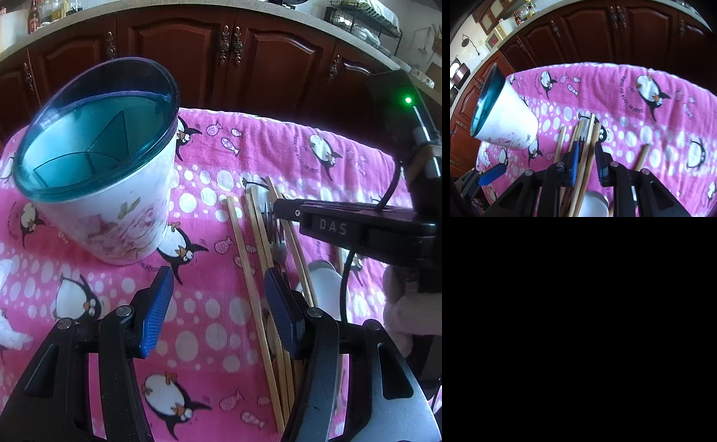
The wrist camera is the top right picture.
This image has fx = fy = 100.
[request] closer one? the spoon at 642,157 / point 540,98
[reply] the spoon at 642,157
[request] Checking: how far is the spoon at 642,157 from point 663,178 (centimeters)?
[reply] ~4.9 cm
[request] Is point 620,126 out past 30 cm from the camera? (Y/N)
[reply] N
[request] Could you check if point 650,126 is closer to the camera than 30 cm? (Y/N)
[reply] Y
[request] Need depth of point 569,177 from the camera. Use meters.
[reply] ~0.072 m
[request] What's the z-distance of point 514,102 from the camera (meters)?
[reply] ~0.133 m
